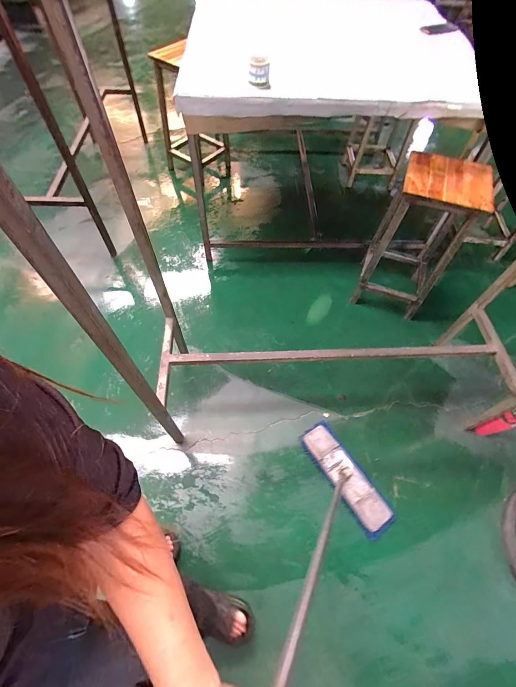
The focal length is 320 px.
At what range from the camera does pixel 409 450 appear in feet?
4.20

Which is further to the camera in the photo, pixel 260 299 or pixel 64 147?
pixel 260 299

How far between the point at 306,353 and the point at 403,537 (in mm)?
725

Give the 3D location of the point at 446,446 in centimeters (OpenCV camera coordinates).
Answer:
(77.0, 42.2, 129.5)

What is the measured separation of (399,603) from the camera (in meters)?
1.00

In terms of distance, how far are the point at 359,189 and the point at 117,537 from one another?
271.2 centimetres

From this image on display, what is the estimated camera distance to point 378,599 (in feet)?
3.30

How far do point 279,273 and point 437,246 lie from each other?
0.83m

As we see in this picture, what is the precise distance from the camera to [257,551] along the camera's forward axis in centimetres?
107.7

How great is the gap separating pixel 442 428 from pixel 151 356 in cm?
129.9

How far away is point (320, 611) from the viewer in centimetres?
101.0

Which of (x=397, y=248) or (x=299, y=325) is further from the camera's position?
(x=397, y=248)

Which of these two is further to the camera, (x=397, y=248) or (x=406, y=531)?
(x=397, y=248)

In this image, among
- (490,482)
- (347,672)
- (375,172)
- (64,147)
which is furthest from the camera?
(375,172)

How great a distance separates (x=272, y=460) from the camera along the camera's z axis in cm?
123.2

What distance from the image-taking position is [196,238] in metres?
1.87

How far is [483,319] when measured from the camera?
4.048 feet

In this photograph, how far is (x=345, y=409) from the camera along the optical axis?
4.450 ft

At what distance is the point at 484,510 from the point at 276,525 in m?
0.75

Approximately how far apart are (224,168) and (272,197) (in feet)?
1.99

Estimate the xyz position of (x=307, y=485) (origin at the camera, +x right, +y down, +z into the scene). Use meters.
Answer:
(0.187, 0.535, 1.186)

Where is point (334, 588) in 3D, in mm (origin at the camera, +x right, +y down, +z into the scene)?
(250, 803, 1037)

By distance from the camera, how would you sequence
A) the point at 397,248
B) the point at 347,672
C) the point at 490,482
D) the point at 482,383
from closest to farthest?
1. the point at 347,672
2. the point at 490,482
3. the point at 482,383
4. the point at 397,248
